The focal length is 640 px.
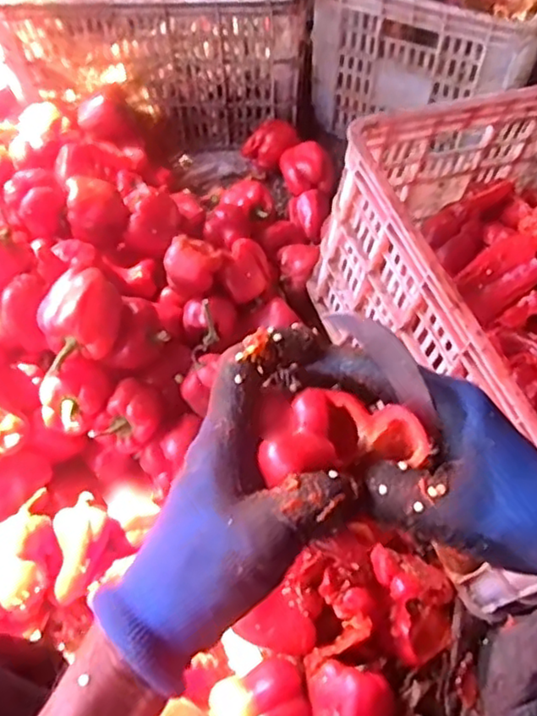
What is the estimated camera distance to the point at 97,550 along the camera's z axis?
0.71 metres

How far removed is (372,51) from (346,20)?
0.07 meters

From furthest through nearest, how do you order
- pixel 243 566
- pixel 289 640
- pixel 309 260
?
pixel 309 260 > pixel 289 640 > pixel 243 566

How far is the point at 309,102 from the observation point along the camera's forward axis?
45.22 inches

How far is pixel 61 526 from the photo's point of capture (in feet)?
2.39

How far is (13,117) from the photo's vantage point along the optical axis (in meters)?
1.11

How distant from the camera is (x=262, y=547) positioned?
273 millimetres

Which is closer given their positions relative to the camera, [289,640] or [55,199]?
[289,640]

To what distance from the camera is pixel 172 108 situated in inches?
44.14

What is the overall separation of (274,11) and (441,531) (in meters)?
0.90

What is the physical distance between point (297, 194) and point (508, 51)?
1.236 feet

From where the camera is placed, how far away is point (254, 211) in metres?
1.01

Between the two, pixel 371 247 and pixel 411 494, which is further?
pixel 371 247

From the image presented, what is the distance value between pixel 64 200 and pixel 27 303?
19.0cm

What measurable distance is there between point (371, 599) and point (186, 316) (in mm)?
412

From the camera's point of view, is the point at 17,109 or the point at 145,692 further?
the point at 17,109

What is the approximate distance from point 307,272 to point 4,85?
63.7 cm

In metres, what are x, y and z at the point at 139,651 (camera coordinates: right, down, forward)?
(-0.054, 0.123, 0.272)

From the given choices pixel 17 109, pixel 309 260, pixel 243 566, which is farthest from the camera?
pixel 17 109

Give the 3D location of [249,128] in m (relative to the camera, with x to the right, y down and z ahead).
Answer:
(-0.035, -0.425, 1.160)

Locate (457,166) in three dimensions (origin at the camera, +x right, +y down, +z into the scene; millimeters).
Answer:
(251, -255, 845)

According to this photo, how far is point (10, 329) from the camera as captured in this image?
0.73 metres

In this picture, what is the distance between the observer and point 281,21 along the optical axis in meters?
0.97
